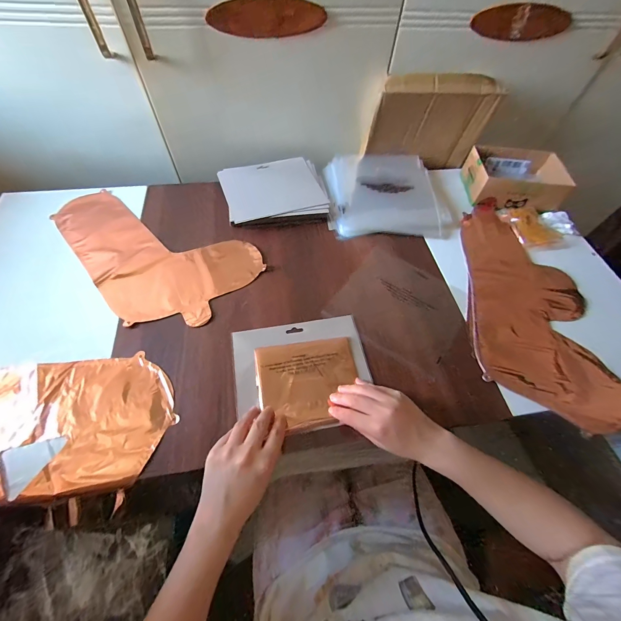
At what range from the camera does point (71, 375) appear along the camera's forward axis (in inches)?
16.44

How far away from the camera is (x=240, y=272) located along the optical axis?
0.522 m

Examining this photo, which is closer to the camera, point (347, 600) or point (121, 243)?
point (347, 600)

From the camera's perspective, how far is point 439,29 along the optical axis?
585 mm

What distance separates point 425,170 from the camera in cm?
67.0

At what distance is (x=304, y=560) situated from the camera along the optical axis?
0.458m

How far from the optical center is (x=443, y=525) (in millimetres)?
507

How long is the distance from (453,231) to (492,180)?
0.516 feet

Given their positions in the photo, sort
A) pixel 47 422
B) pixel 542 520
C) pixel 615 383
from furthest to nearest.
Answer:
1. pixel 615 383
2. pixel 47 422
3. pixel 542 520

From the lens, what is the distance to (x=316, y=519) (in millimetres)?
511

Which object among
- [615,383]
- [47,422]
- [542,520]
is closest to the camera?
[542,520]

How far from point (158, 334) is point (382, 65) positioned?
2.164 feet

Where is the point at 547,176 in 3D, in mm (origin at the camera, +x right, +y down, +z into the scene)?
(560, -318, 686)

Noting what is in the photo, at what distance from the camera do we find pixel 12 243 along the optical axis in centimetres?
57.2

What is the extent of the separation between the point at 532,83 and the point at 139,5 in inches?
34.60

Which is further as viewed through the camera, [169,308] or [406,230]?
[406,230]

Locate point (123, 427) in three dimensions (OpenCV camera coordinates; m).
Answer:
(-0.248, 0.156, 0.384)

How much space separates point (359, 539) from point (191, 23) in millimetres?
877

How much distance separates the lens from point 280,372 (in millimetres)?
422

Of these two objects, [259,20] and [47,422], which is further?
[259,20]

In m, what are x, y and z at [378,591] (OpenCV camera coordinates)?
(0.083, 0.341, 0.352)

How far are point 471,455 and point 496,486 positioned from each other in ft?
0.135

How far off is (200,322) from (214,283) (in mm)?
78
